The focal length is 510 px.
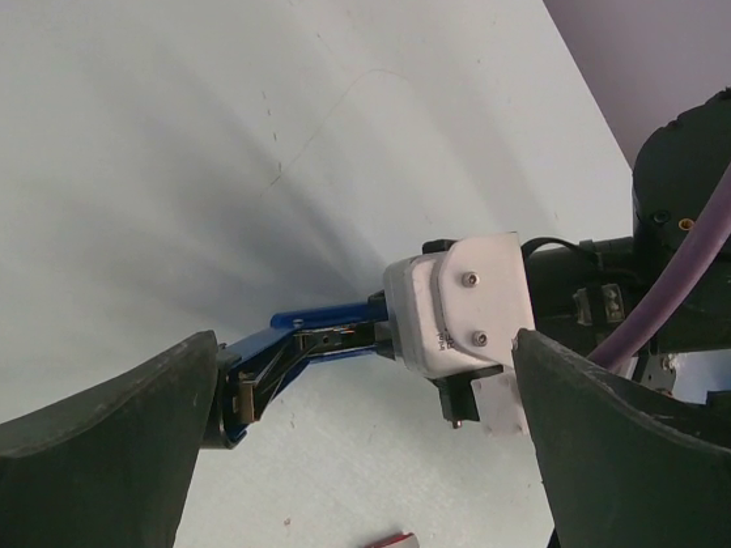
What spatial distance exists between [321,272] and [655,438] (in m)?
0.264

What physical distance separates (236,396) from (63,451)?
0.068 metres

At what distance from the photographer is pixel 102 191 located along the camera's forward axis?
25.5cm

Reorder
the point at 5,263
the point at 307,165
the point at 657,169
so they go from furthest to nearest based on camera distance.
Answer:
the point at 307,165, the point at 5,263, the point at 657,169

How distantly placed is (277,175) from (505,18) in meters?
0.301

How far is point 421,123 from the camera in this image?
1.296ft

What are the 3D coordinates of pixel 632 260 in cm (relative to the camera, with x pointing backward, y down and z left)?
(-21.2, -0.6, -11.2)

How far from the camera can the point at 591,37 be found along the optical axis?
570 mm

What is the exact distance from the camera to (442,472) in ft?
1.259

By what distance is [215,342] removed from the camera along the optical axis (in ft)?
0.473

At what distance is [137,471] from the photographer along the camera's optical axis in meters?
0.099

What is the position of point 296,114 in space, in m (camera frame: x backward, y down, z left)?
(-0.326, -0.102, 0.044)

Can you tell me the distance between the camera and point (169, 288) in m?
0.272

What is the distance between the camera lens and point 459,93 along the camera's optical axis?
42.5 centimetres

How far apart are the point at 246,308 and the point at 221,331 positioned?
2.0 centimetres

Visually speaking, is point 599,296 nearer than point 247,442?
Yes

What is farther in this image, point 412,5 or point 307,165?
point 412,5

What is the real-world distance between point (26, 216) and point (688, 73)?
2.062ft

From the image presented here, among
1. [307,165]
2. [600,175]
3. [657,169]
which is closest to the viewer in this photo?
[657,169]

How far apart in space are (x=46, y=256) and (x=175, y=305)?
64 mm

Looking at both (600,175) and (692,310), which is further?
(600,175)

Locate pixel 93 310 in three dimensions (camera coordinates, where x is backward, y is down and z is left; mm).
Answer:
(-250, 18, 133)

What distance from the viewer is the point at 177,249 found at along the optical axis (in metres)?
0.276
